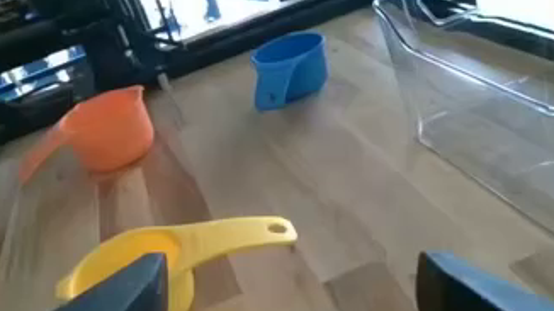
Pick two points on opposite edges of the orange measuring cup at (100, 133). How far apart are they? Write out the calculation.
Actual size: about 11.5 cm
Edges: (31, 150), (150, 121)
Size in the image = sqrt((150 - 31)^2 + (150 - 121)^2) = 122 px
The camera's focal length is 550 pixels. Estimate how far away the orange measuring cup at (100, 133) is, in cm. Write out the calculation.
Distance = focal length * actual size / size in the image = 550 * 11.5 / 122 = 51.8 cm
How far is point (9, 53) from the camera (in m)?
0.989
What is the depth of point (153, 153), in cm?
54.6
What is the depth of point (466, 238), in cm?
31.8
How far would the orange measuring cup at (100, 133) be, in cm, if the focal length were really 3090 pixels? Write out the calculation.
Distance = focal length * actual size / size in the image = 3090 * 11.5 / 122 = 291.3 cm
